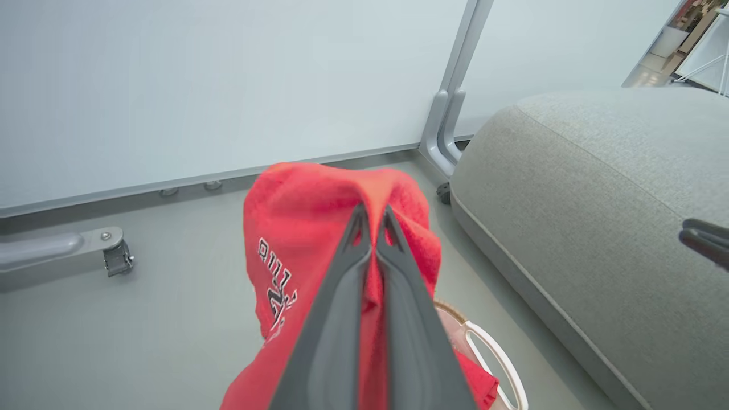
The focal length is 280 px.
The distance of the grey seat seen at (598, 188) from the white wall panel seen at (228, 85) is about 597 mm.
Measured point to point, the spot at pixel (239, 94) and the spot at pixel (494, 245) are 550 mm apart.
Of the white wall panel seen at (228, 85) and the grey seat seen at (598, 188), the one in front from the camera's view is the grey seat.
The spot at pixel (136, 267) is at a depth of 488 mm.
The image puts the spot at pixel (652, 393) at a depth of 338 mm.
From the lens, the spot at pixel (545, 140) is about 431 mm away.
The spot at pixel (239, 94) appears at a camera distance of 499 mm.
